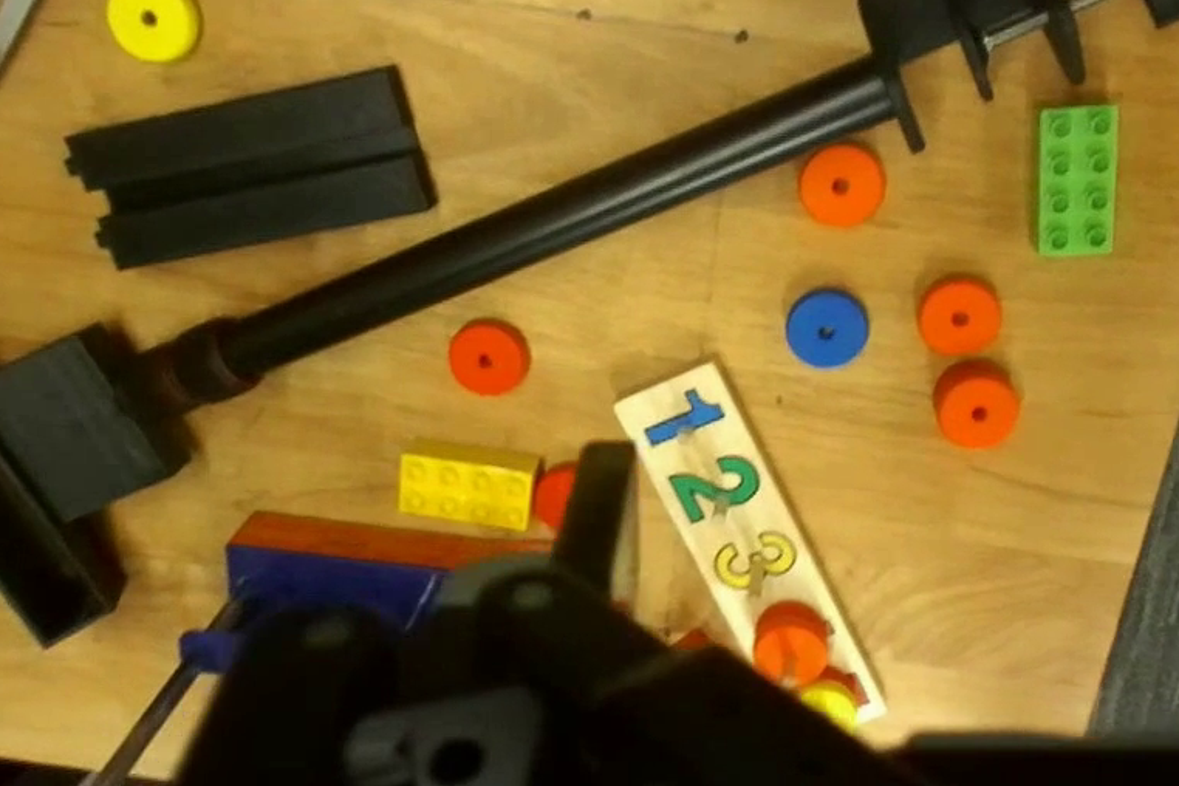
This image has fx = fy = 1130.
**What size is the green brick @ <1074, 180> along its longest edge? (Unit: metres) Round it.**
0.06 m

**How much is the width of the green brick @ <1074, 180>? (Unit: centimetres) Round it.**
3 cm

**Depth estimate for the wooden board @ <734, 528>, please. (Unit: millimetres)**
560 mm

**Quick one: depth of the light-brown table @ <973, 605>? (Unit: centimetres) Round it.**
58 cm

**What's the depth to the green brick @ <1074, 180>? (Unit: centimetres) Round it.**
48 cm

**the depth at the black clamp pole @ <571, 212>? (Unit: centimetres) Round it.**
48 cm

